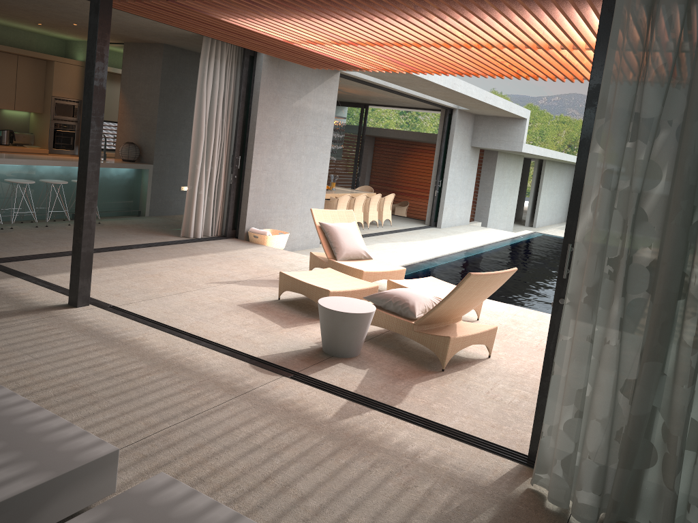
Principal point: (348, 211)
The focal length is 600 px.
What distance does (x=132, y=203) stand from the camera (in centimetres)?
1031

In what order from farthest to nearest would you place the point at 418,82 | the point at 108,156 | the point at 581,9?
the point at 108,156 → the point at 418,82 → the point at 581,9

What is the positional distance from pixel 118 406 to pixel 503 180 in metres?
18.8

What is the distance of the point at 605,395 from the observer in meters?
2.82

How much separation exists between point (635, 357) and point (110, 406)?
2.84 m

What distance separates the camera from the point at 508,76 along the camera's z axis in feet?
25.3

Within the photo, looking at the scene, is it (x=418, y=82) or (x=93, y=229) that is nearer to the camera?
(x=93, y=229)

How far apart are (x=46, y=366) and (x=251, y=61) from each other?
6253 mm

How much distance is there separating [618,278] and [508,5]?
2.27 m

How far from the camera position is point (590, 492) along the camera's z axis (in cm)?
284

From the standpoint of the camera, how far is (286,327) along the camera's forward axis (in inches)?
211

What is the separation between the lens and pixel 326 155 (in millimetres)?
11008

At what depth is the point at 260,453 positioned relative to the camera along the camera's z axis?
3161mm

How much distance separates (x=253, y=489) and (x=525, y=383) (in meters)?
2.63

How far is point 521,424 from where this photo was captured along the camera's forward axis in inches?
155

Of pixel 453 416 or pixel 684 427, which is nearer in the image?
pixel 684 427

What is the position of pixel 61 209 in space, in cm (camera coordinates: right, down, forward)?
(-438, -2, 917)

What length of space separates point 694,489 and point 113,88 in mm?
11865

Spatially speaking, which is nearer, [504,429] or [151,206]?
[504,429]

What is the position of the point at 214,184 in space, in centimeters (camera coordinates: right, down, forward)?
(-203, -40, 909)

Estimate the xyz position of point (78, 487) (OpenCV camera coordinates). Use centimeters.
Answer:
(-109, 112, 243)

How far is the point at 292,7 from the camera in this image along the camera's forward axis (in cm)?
518

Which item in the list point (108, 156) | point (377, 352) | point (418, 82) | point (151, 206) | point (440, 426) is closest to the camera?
point (440, 426)
